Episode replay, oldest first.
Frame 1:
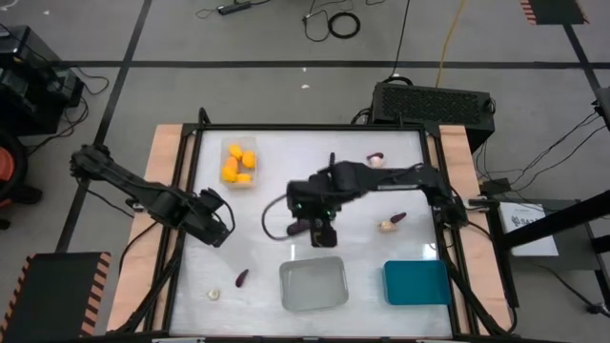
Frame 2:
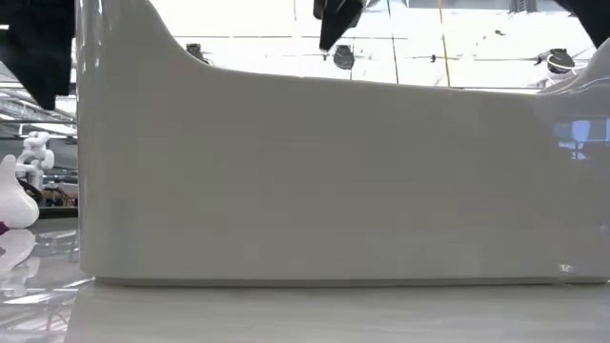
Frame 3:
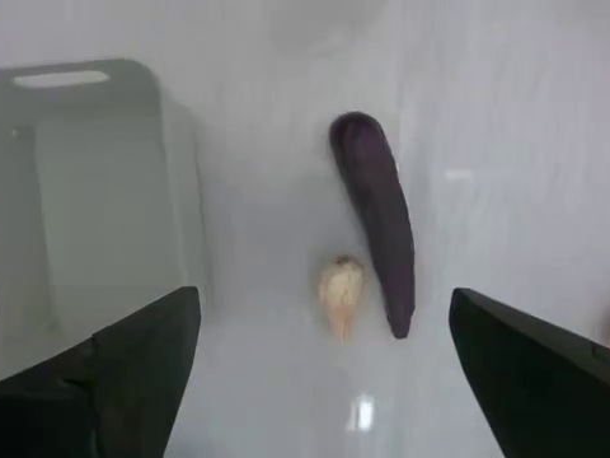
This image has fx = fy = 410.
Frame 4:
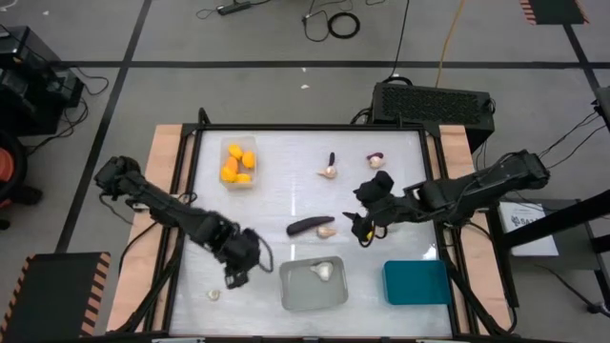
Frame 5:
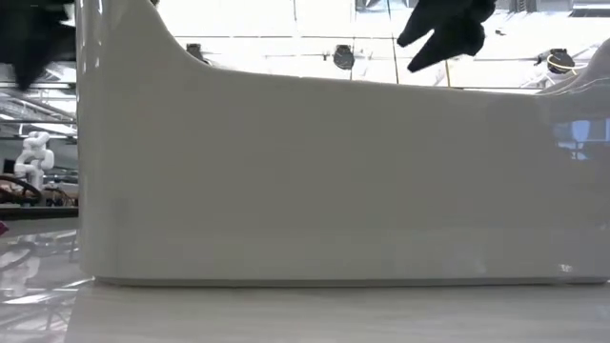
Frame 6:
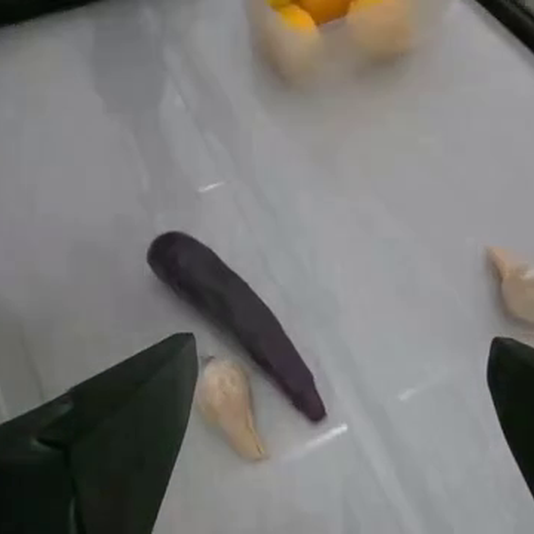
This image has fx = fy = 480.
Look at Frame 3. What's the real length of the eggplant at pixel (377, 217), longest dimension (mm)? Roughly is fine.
149
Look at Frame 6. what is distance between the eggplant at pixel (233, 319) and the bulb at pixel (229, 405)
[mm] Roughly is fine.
55
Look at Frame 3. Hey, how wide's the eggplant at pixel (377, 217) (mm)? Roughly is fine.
31
